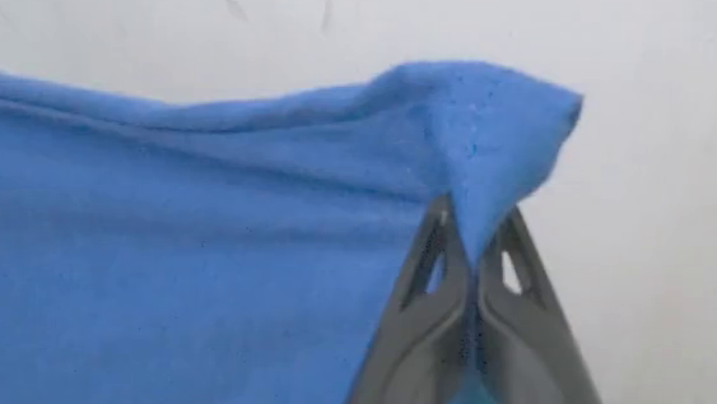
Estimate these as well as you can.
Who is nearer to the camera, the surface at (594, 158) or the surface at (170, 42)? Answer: The surface at (594, 158)
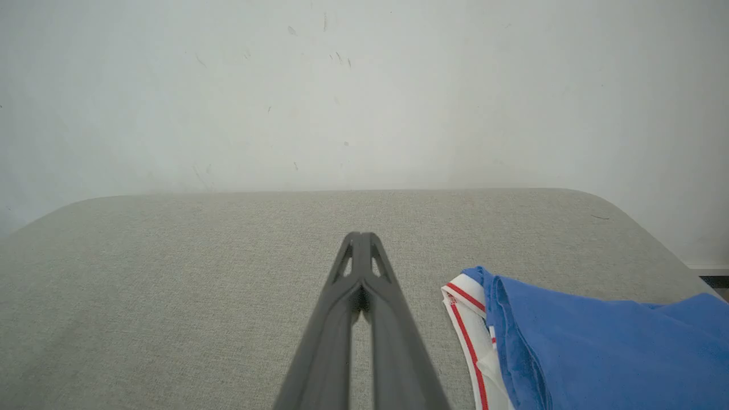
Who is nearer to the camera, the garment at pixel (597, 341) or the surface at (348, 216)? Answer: The garment at pixel (597, 341)
